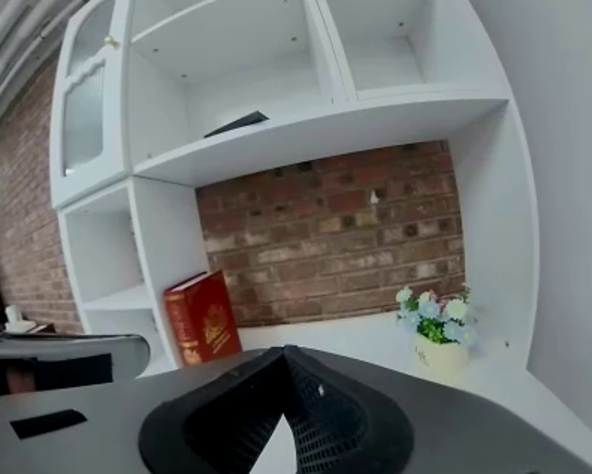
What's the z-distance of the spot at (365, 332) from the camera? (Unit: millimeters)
553 mm
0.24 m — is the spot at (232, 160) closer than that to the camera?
no
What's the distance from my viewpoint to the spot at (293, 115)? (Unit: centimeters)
31.4 cm
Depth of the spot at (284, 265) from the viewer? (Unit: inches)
25.5 in
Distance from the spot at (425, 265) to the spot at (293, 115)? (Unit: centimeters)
53.4 cm
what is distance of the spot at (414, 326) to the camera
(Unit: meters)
0.405 m
